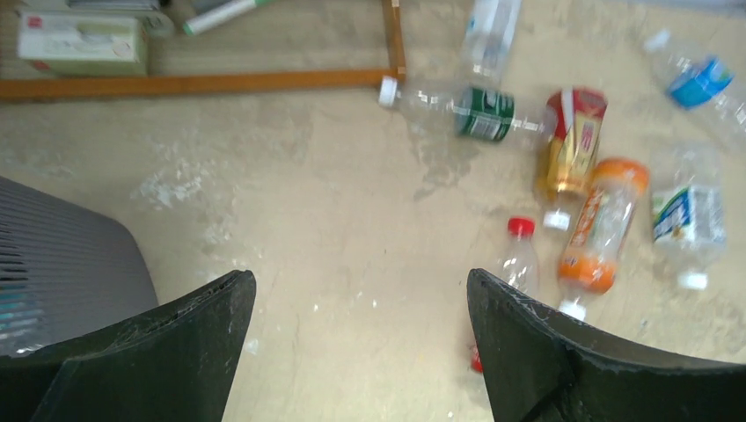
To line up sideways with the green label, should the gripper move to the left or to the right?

right

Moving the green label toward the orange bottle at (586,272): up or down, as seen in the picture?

down

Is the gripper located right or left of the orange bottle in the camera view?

left

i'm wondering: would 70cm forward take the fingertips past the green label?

yep

